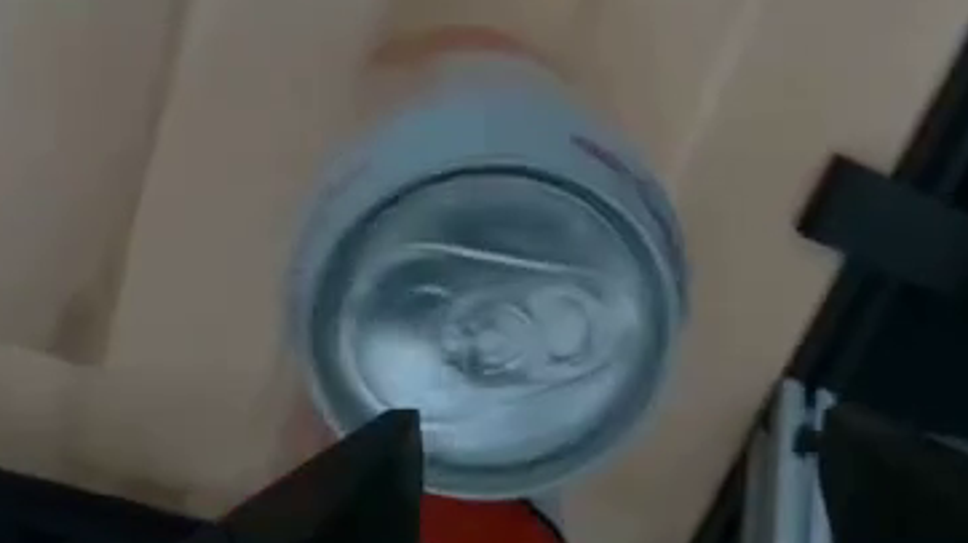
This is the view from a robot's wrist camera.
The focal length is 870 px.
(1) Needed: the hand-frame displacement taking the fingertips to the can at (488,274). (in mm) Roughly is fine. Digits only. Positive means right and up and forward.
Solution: (-17, 17, 20)
